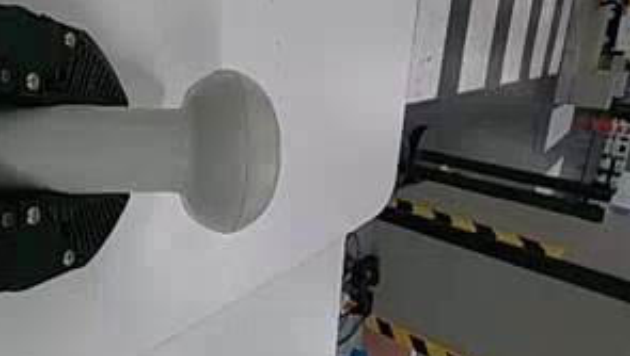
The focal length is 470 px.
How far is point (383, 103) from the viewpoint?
0.453 m

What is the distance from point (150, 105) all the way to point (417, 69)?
2250 millimetres

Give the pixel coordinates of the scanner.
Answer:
(231, 150)

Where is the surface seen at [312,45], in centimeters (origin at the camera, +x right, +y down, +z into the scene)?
(-0.2, -9.7, 33.5)

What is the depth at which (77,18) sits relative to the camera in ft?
0.619

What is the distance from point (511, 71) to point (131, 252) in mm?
4024

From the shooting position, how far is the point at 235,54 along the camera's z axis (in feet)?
0.899

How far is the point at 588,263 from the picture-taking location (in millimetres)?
1980

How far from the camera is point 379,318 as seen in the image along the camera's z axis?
96.74 inches

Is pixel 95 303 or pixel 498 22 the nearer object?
pixel 95 303

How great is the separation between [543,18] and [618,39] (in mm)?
4178

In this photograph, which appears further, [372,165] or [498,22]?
[498,22]

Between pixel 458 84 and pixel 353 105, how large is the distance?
2665 mm

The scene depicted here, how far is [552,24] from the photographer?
15.301 ft

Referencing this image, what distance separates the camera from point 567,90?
5792 millimetres

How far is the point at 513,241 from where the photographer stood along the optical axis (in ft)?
6.620

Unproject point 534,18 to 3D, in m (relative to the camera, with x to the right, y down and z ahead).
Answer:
(1.862, -1.372, 4.032)

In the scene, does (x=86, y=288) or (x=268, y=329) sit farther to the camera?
(x=268, y=329)
